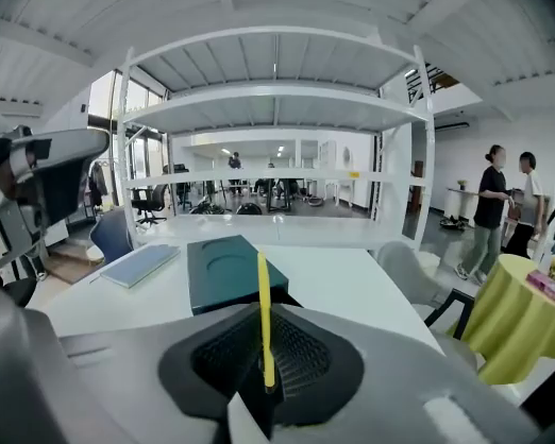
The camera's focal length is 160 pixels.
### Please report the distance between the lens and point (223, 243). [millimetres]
378

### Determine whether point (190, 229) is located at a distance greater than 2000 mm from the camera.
No

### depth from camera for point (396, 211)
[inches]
51.4

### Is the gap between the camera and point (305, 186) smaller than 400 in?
Yes

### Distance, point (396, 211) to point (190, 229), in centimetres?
170.6

